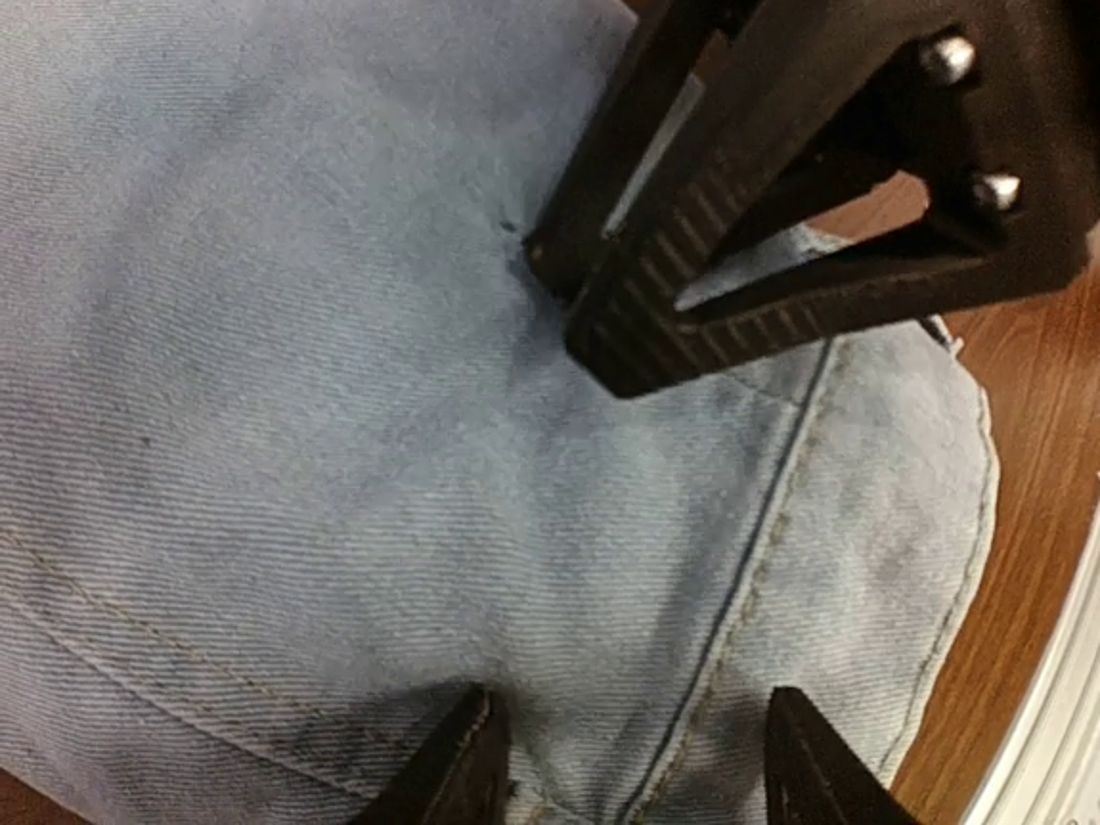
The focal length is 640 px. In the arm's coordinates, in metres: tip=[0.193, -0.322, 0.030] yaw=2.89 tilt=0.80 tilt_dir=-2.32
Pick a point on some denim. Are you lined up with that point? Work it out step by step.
Denim: at (326, 385)
Spot straight below the gripper: (615, 708)
Error right in the picture ≈ -0.050 m
Error up in the picture ≈ 0.051 m
Picture right, in the arm's axes = (cos(yaw), sin(yaw)) = (cos(2.89), sin(2.89)) = (-0.969, 0.249)
Picture up, in the arm's axes = (-sin(yaw), cos(yaw)) = (-0.249, -0.969)
Move = error right · picture right + error up · picture up = -0.050 · (-0.969, 0.249) + 0.051 · (-0.249, -0.969) = (0.036, -0.062) m
Goal = tip + move = (0.193, -0.322) + (0.036, -0.062) = (0.229, -0.384) m
Distance to move = √(0.036² + (-0.062)²) = 0.072 m
Lined up (within 0.02 m)? 0.072 ≥ 0.02, so no
